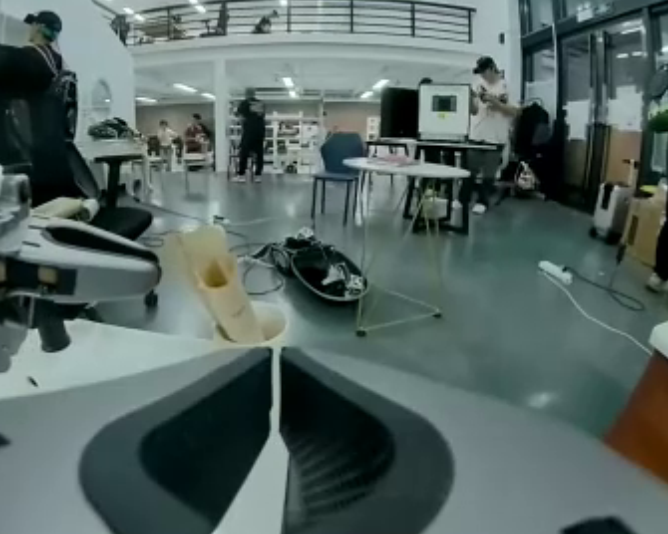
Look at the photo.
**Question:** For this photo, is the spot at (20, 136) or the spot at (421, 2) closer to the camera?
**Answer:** spot at (20, 136)

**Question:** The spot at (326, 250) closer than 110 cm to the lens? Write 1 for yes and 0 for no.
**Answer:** 0

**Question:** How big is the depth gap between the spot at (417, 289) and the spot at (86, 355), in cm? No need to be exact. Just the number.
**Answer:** 127

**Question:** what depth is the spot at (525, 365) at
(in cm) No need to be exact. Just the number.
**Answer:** 111

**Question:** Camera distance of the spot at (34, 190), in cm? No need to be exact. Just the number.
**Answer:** 83

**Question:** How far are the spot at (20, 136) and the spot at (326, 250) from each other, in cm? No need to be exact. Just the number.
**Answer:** 155

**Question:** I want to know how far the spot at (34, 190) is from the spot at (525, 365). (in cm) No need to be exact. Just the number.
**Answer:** 208

